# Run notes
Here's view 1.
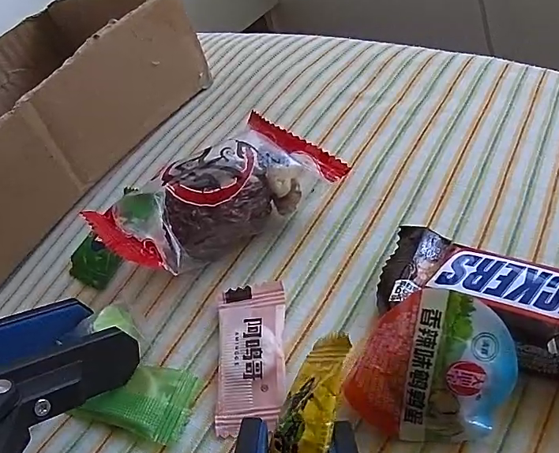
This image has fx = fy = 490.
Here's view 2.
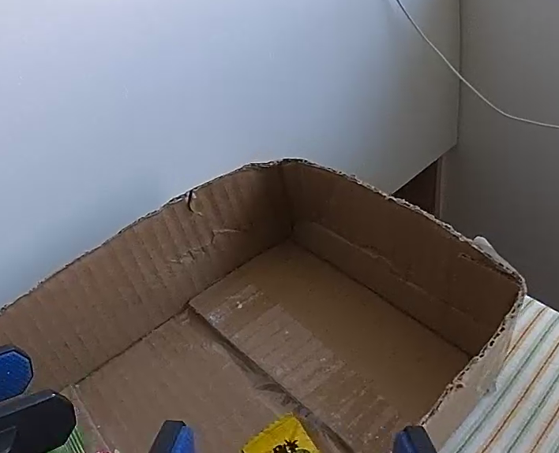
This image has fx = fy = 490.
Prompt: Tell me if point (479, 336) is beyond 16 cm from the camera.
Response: yes

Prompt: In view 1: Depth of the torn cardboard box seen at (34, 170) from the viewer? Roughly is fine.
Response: ~19 cm

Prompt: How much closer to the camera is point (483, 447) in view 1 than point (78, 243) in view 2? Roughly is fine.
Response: 19 cm

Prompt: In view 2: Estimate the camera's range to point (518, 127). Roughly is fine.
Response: ~54 cm

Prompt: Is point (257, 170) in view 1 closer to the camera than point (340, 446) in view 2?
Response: yes

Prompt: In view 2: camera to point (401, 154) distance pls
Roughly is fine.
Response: ~54 cm

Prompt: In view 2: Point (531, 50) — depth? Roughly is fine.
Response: ~47 cm

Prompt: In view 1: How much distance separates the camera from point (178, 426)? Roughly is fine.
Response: ~13 cm

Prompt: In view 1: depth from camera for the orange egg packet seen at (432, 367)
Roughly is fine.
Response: ~11 cm

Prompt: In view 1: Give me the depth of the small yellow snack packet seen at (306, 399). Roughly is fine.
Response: ~11 cm

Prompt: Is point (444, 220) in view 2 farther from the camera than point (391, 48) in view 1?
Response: yes

